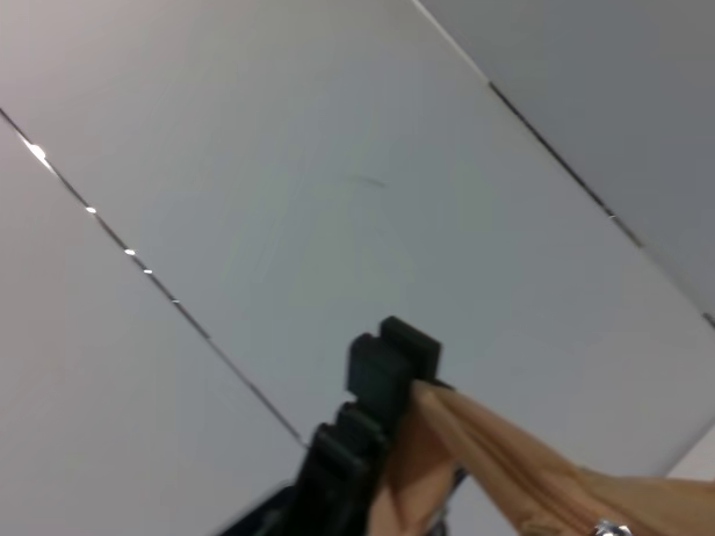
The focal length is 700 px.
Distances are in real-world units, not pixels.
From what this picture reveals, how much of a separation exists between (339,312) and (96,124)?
330 millimetres

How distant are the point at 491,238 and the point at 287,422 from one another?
29.7 centimetres

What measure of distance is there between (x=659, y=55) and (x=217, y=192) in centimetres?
45.4

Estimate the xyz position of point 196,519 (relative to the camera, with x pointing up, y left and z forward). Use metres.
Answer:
(-0.256, 0.163, 0.726)

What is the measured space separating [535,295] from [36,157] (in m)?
0.556

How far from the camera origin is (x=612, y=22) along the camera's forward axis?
0.629 meters

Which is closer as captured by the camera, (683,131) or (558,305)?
(683,131)

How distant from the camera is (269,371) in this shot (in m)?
0.745

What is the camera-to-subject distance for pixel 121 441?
2.397 feet

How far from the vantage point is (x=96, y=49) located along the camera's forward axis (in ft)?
2.548

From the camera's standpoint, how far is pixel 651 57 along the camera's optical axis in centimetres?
62.1

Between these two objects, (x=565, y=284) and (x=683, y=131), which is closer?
(x=683, y=131)

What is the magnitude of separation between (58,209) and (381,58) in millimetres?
386

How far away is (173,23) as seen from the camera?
78.5 centimetres

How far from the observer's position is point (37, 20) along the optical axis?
776 mm

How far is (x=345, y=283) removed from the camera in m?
0.760

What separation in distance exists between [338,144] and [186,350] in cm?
27.7

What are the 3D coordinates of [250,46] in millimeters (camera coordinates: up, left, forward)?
(246, 119, 787)

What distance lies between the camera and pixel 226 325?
2.458 ft

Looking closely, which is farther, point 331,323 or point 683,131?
point 331,323

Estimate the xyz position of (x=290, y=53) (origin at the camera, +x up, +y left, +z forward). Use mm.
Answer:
(239, 74, 788)
